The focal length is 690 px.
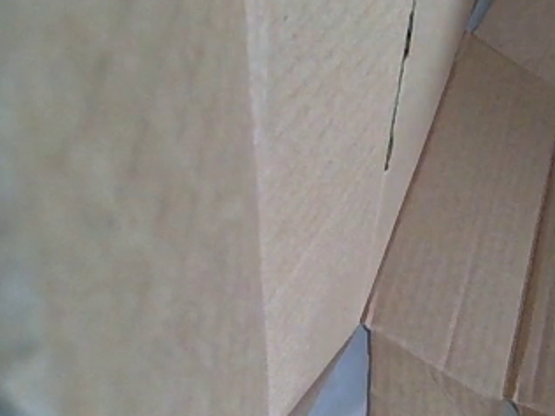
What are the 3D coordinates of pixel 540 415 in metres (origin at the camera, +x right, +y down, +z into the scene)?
(0.076, 0.060, 0.196)

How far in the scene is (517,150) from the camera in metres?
0.252

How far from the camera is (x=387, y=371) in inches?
7.84

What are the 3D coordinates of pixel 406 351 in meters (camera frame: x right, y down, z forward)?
(0.038, 0.042, 0.201)

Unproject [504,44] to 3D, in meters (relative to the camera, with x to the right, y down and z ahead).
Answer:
(0.088, -0.063, 0.278)

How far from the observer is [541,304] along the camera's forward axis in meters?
0.217

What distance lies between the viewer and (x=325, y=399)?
0.724ft

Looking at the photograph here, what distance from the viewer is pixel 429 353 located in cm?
20.1

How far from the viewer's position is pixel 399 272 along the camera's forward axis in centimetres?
21.4

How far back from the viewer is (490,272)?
0.723 feet

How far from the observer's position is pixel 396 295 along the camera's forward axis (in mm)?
210

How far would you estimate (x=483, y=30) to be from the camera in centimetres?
27.8

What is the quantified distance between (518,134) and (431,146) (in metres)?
0.037
